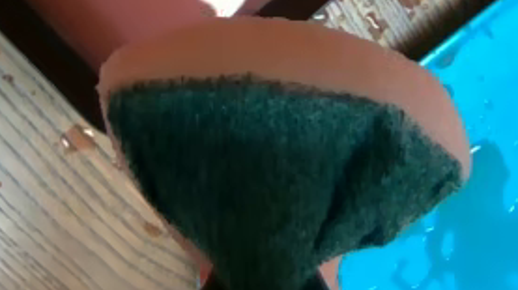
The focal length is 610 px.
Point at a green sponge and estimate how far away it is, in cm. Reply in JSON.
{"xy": [287, 171], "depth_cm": 7.5}
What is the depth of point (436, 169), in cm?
8.3
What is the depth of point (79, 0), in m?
0.24
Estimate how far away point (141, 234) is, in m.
0.28
